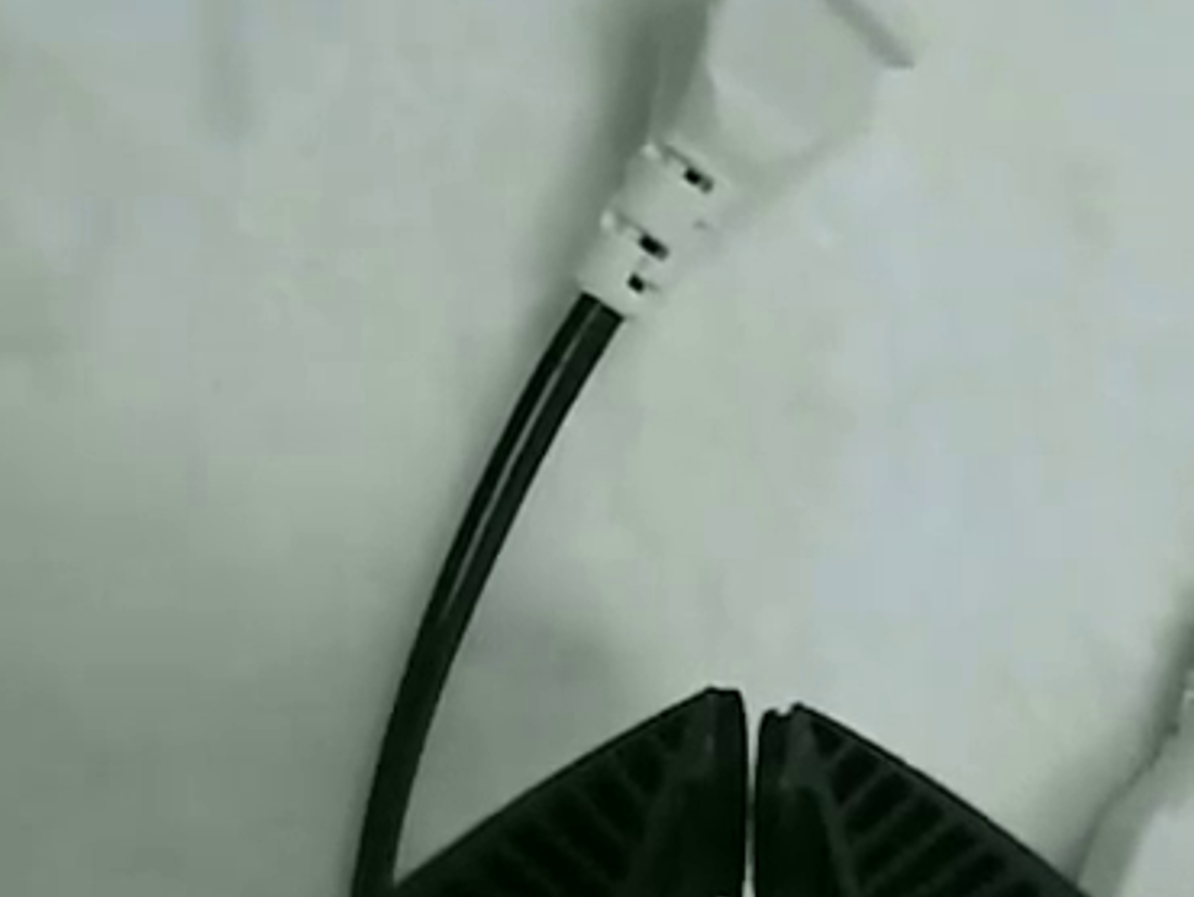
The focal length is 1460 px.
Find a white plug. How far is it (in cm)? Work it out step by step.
Pixel: (789, 24)
Endpoints: (669, 23), (873, 86)
Size in the image = √((873 − 669)² + (86 − 23)²) = 214 px
Physical size ≈ 2.0 cm
Distance from the camera = focal length × physical size ÷ size in the image = 1460 × 2.0 ÷ 214 = 13.6 cm
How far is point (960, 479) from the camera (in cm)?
15.6
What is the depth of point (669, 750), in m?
0.119
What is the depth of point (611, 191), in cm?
15.0
